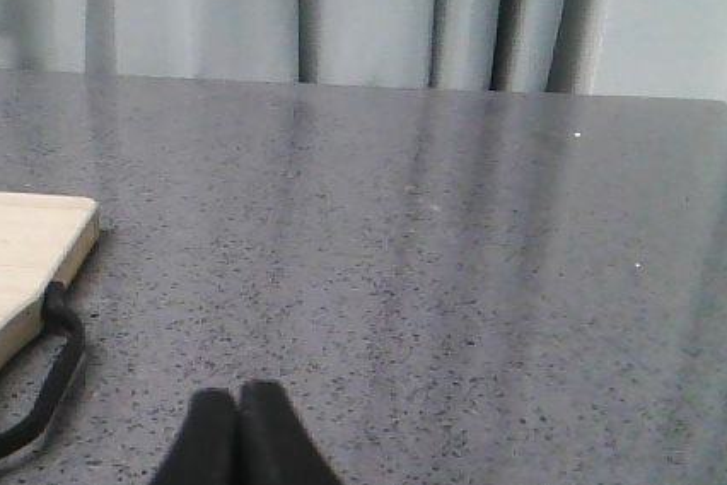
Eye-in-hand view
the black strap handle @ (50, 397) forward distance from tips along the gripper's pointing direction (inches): 5.1
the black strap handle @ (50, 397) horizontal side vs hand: left
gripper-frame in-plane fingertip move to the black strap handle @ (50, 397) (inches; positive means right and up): [-2.4, -2.9]
